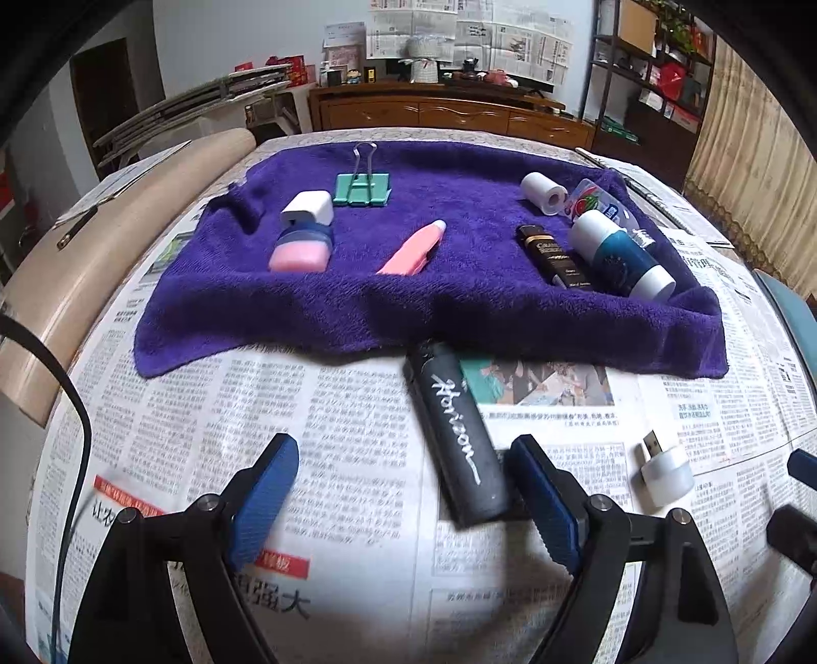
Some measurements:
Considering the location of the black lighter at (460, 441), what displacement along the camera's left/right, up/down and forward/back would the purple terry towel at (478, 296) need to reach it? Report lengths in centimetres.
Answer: left: 0.9 centimetres; down: 5.4 centimetres; back: 1.2 centimetres
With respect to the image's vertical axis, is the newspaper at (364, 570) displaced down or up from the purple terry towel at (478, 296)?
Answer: down
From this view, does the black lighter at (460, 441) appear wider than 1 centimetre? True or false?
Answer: true
